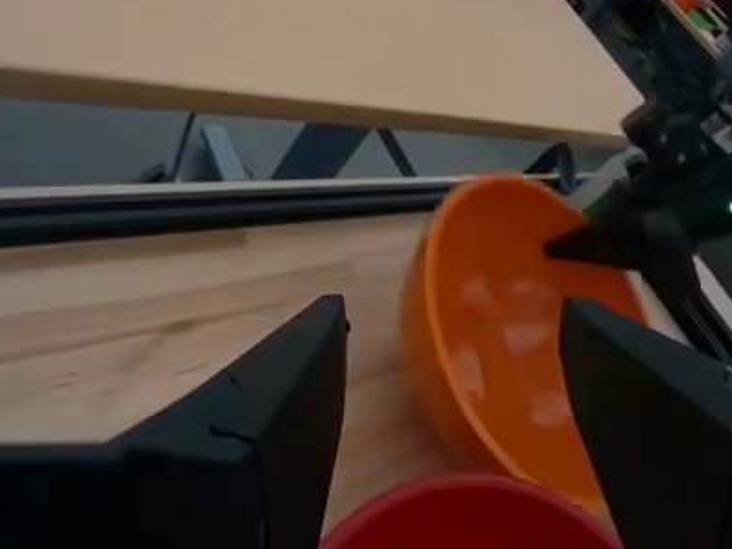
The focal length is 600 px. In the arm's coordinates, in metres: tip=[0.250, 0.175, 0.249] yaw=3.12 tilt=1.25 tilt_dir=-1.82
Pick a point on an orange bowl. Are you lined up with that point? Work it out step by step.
Orange bowl: pixel (500, 328)
Going straight down, the gripper lands: below the picture
Gap right in the picture ≈ 0.209 m
Gap up in the picture ≈ 0.221 m
Picture right, in the arm's axes = (cos(yaw), sin(yaw)) = (cos(3.12), sin(3.12)) = (-1.000, 0.022)
Picture up, in the arm's axes = (-sin(yaw), cos(yaw)) = (-0.022, -1.000)
Move = gap right · picture right + gap up · picture up = 0.209 · (-1.000, 0.022) + 0.221 · (-0.022, -1.000) = (-0.214, -0.216) m
Target = tip + move = (0.250, 0.175) + (-0.214, -0.216) = (0.036, -0.041) m
Length of the move = √((-0.214)² + (-0.216)²) = 0.304 m
Lined up (within 0.02 m)? 0.304 ≥ 0.02, so no
